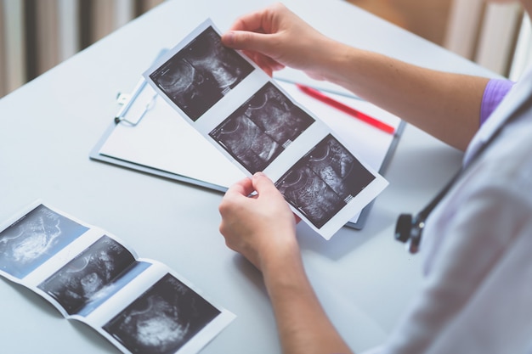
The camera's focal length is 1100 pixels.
Determine the length of the red pen.
(1) 0.87 metres
(2) 0.13 metres
(3) 0.25 metres
(4) 0.47 metres
Answer: 2
Please, the length of the clipboard?
(1) 3.37 metres
(2) 0.76 metres
(3) 0.36 metres
(4) 1.60 metres
Answer: 3
need width of the red pen
I need it in meters.
Answer: 0.01 metres
